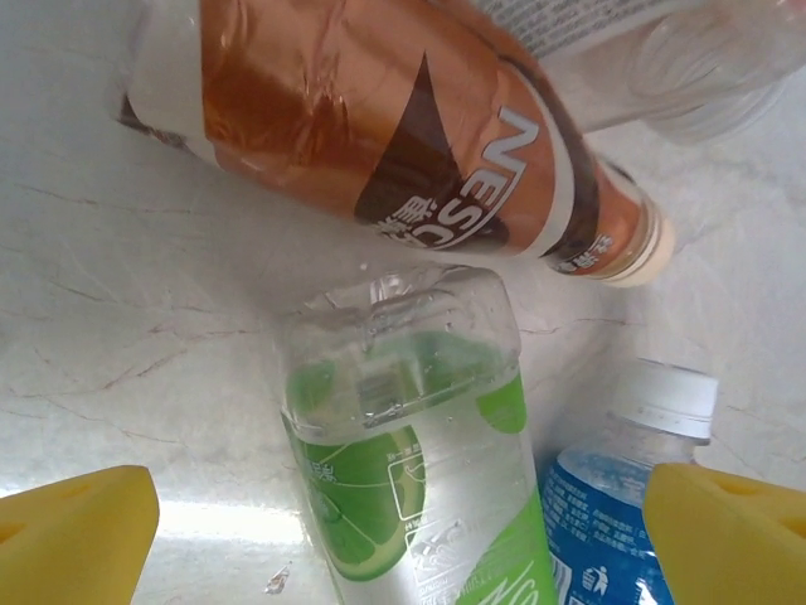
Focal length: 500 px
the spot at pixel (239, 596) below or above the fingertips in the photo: below
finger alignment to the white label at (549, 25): right 37 mm / up 81 mm
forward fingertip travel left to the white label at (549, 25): 69 mm
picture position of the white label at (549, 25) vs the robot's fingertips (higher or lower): higher
